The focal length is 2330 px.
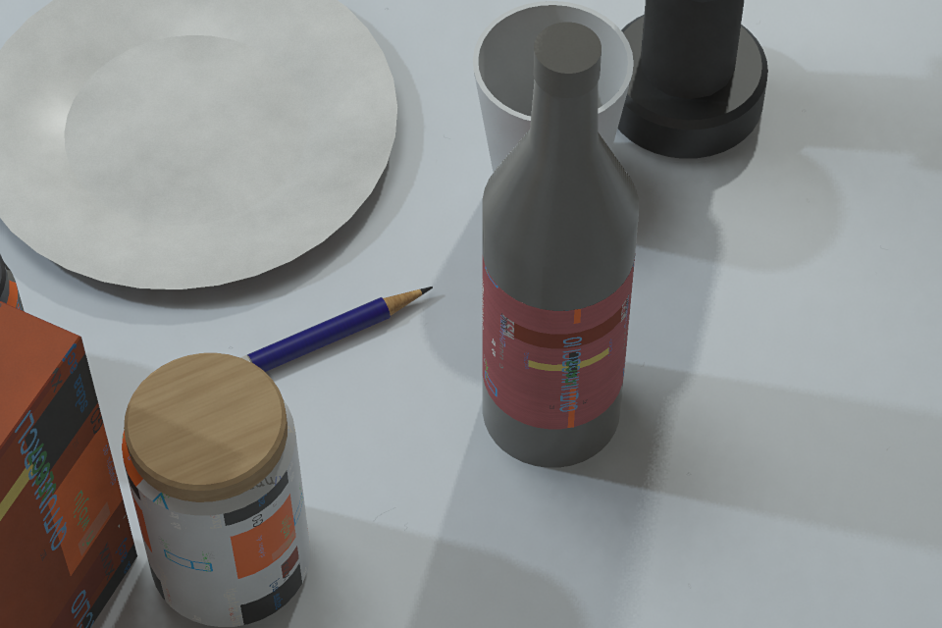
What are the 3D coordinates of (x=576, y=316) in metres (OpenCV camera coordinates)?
(0.052, 0.001, 1.139)

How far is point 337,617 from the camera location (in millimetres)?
1208

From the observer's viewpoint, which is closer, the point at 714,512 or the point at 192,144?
the point at 714,512

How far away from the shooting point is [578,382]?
1190mm

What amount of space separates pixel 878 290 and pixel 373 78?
32.5 cm

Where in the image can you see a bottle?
(557, 268)

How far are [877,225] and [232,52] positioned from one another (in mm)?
403

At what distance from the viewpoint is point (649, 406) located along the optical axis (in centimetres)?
127.9

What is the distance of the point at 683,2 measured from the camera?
1291mm

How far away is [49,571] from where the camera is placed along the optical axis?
3.692 feet

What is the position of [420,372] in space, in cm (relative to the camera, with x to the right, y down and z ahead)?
(-2.8, 3.2, 129.3)

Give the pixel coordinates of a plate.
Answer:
(188,134)

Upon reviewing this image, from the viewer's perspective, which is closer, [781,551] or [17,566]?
[17,566]

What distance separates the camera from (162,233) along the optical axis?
134.0 cm

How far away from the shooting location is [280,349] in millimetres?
1287

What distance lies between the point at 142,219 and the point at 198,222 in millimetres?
33

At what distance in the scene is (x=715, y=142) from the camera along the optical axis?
1.364m

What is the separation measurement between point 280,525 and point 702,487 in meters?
0.243

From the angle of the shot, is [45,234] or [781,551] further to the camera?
[45,234]
